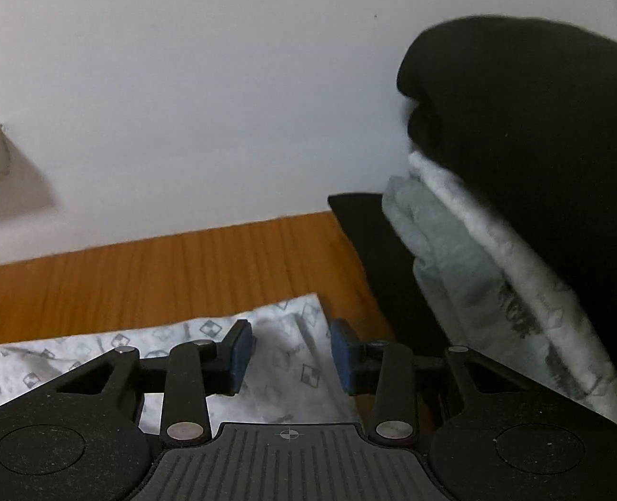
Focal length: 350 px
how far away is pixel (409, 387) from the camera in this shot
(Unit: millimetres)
75 mm
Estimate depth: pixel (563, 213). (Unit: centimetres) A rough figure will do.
11 cm
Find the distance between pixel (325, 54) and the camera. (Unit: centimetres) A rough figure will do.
19 cm
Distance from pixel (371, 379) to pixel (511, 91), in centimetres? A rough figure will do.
13 cm
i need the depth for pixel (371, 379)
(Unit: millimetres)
97 mm
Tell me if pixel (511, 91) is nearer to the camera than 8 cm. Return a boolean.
false
